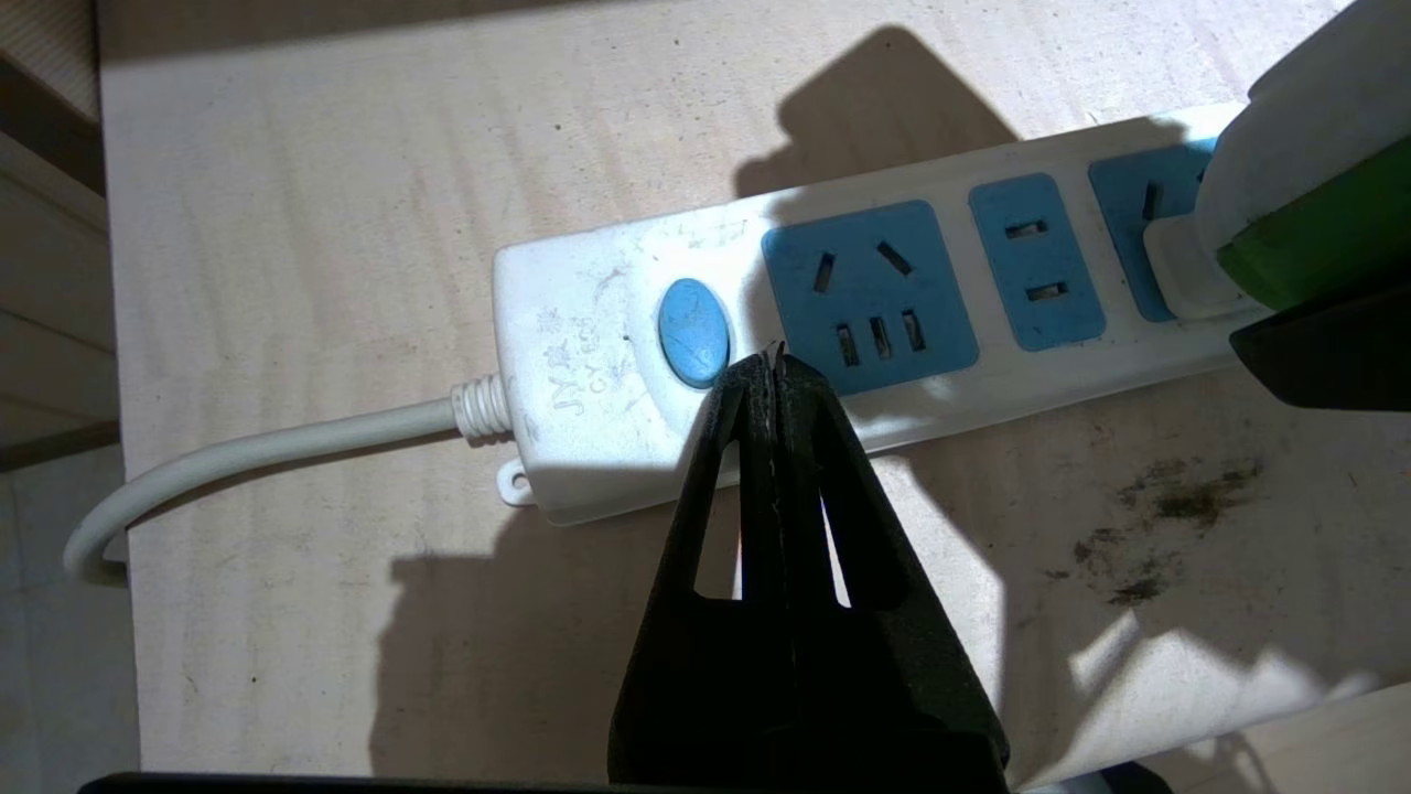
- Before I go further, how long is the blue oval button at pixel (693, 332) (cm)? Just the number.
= 2.3
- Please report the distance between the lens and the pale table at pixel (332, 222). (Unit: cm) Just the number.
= 17.4
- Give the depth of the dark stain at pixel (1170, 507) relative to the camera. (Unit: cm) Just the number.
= 17.0
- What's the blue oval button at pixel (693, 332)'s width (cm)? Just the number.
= 1.4
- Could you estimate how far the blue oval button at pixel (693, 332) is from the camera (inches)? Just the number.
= 5.6
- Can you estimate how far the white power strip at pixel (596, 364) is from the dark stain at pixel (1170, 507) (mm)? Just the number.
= 140
